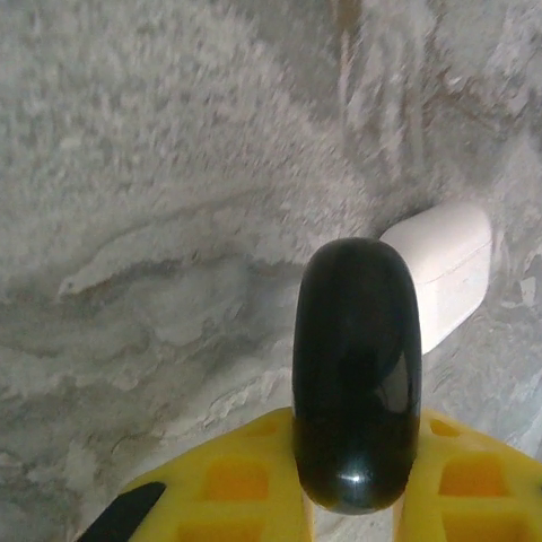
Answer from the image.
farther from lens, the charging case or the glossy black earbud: The charging case.
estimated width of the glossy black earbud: 0.020 m.
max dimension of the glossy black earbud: 0.044 m.
